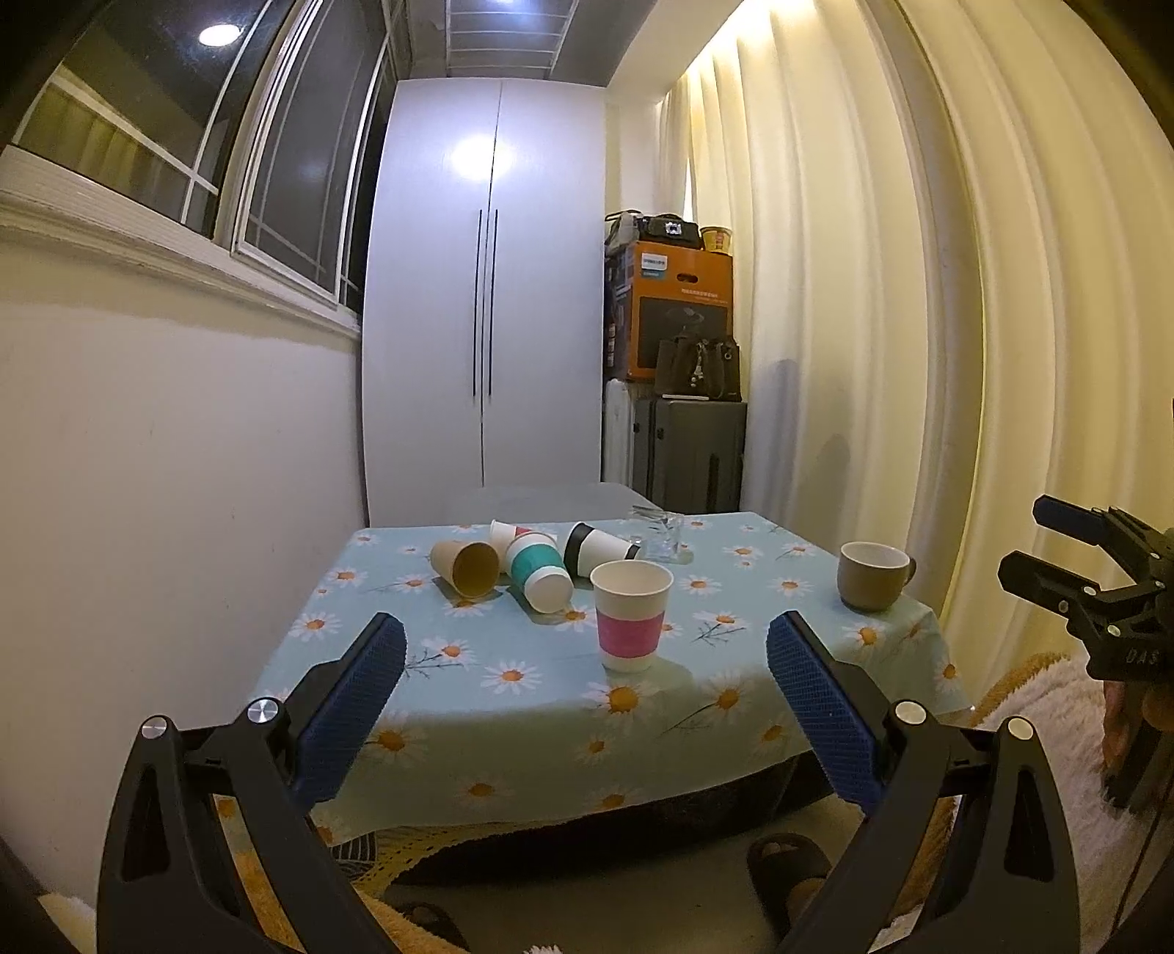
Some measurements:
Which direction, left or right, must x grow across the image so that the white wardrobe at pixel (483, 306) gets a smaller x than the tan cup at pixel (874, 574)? Right.
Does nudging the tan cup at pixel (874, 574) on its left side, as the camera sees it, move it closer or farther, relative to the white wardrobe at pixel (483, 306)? Farther.
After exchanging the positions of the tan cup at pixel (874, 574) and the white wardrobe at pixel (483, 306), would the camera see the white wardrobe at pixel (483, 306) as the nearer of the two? Yes.
